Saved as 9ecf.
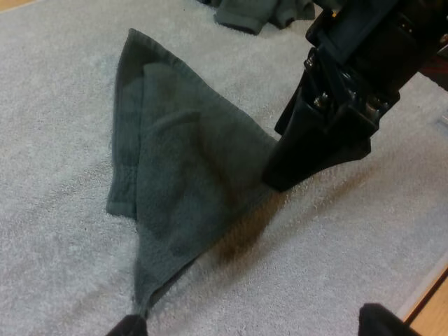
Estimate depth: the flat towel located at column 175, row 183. It's about 0.451 metres away.
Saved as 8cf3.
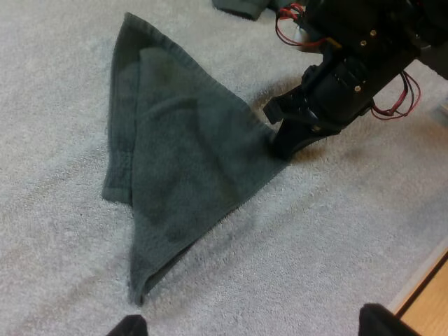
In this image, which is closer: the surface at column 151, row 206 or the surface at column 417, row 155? The surface at column 151, row 206 is closer.
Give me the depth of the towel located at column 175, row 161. It's roughly 0.463 metres from the lens.
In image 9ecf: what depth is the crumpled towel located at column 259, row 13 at It's 0.649 metres away.
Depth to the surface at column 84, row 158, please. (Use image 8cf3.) The camera is 0.449 metres from the surface at column 84, row 158.
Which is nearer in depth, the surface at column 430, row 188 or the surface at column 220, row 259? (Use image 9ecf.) Should be the surface at column 220, row 259.
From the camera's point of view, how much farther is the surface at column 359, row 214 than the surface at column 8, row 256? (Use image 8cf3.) Something like 0.090 metres.
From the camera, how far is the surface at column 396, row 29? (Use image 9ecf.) The depth is 0.256 metres.
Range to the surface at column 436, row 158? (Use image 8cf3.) Close to 0.536 metres.
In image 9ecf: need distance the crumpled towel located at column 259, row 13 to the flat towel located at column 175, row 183 roughly 0.337 metres
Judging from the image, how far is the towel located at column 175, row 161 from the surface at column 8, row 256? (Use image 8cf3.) The distance is about 0.181 metres.
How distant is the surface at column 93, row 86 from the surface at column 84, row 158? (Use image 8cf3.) About 0.105 metres, straight-line.
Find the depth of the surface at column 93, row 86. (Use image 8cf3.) 0.506 metres or so.
